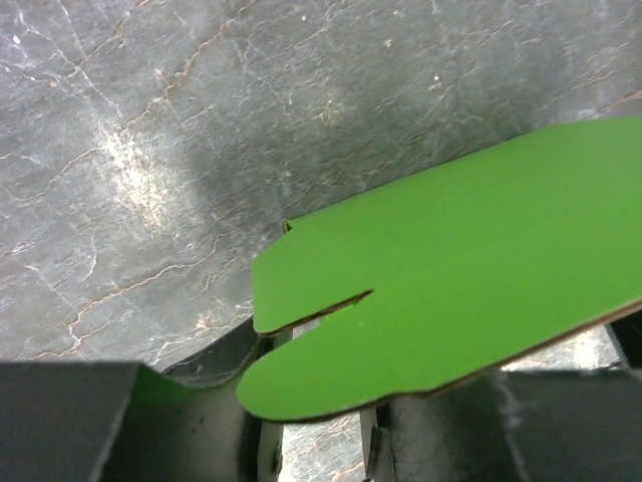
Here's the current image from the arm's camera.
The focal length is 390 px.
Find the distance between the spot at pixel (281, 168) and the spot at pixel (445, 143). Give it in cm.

Best guess: 7.3 cm.

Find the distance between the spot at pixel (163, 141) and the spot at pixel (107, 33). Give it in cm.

Best guess: 3.7 cm.

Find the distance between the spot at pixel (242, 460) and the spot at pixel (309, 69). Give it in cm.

Best guess: 13.1 cm.

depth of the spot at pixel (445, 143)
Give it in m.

It's 0.172 m away.

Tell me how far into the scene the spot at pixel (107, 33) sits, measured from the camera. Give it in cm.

Around 12.8 cm.

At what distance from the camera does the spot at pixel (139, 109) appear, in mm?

About 137 mm.

